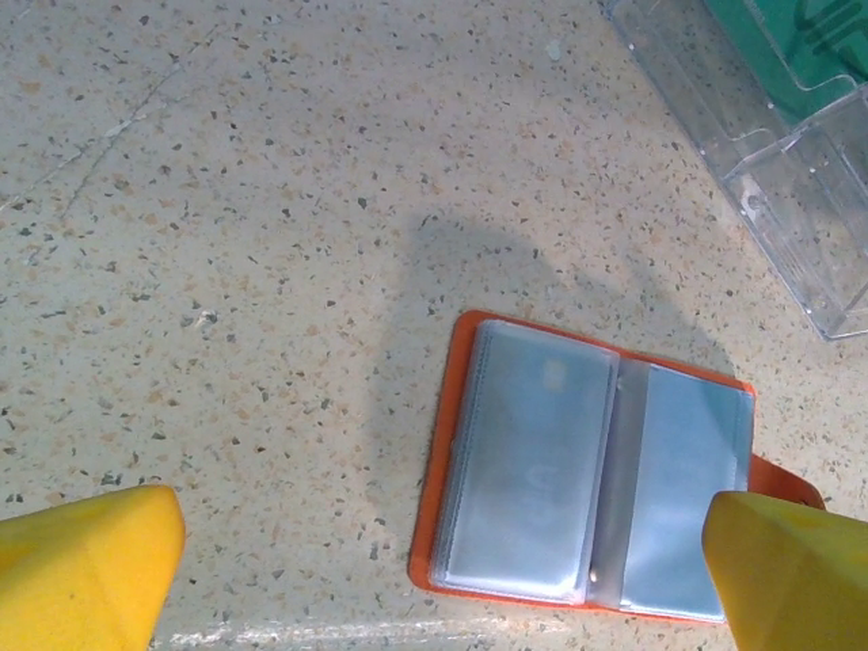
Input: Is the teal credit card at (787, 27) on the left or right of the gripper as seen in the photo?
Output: right
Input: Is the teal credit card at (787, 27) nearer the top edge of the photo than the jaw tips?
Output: yes
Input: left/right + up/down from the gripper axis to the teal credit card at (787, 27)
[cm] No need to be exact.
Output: right 15 and up 8
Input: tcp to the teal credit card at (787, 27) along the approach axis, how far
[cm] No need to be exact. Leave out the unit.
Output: 20
